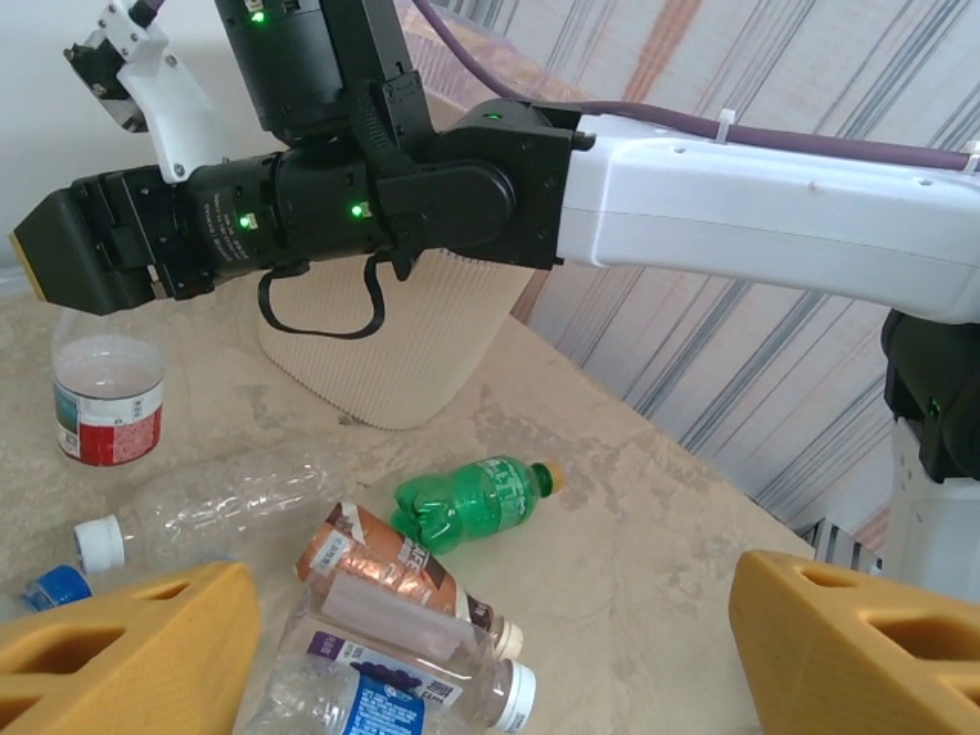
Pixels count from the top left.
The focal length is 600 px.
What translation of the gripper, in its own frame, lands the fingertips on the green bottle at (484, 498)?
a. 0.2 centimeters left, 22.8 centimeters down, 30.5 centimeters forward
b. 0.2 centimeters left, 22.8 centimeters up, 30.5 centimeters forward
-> a
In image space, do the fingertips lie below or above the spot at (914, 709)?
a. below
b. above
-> b
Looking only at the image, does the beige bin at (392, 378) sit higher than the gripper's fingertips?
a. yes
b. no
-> a
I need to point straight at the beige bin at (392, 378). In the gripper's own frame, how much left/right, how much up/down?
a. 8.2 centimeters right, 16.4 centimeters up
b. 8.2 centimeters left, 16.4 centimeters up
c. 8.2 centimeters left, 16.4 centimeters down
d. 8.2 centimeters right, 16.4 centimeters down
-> c
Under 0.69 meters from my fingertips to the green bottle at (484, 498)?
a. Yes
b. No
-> a
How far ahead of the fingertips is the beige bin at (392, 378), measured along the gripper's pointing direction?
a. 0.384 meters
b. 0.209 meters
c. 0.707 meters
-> a
